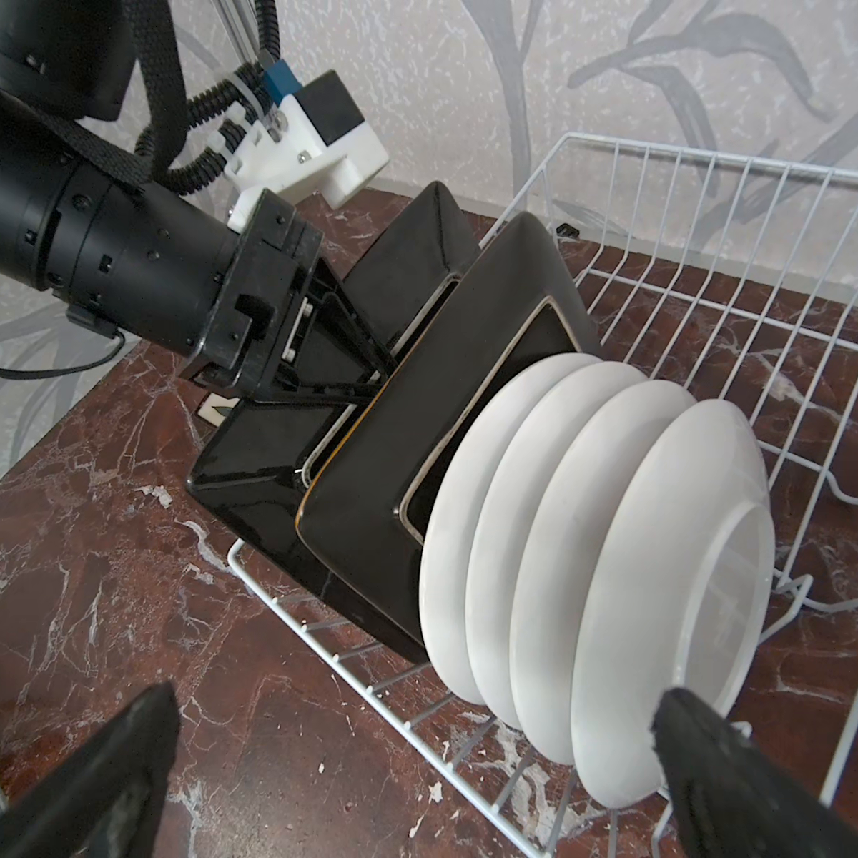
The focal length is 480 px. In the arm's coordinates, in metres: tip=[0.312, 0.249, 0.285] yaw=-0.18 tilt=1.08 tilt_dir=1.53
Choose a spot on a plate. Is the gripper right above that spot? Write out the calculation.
Plate: pixel (605, 454)
Where the gripper would land: (514, 759)
Error right in the image: about 0.066 m
Error up in the image: about 0.098 m
Image right, in the arm's axes = (cos(yaw), sin(yaw)) = (cos(-0.18), sin(-0.18)) = (0.984, -0.179)
Image up, in the arm's axes = (-sin(yaw), cos(yaw)) = (0.179, 0.984)
Move = error right * image right + error up * image up = 0.066 * (0.984, -0.179) + 0.098 * (0.179, 0.984) = (0.082, 0.085) m
Target = tip + move = (0.312, 0.249) + (0.082, 0.085) = (0.394, 0.334) m
Length of the move = sqrt(0.082^2 + 0.085^2) = 0.118 m
Lined up (within 0.02 m)? 0.118 >= 0.02, so no
